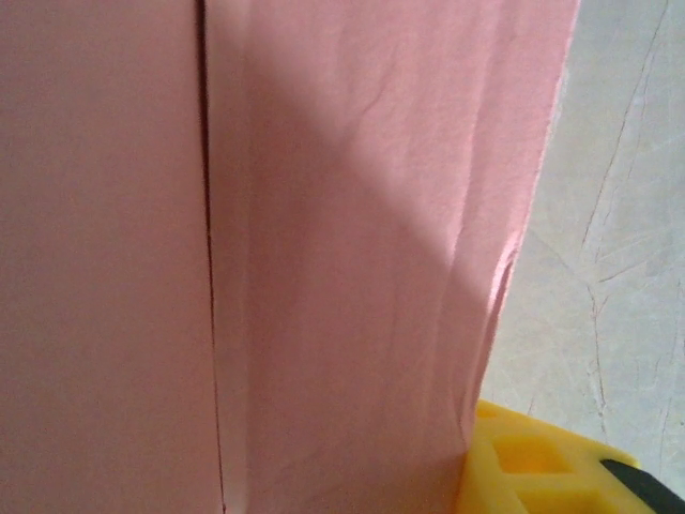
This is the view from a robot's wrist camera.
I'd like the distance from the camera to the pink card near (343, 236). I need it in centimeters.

That's 5.7 centimeters.

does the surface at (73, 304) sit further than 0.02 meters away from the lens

Yes

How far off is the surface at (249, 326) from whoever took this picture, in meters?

0.058 meters from the camera.

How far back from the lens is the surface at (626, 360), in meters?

I'd estimate 0.176 meters.

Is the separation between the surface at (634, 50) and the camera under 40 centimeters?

Yes

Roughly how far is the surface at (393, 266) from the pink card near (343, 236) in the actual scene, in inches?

Somewhere around 0.3 inches.

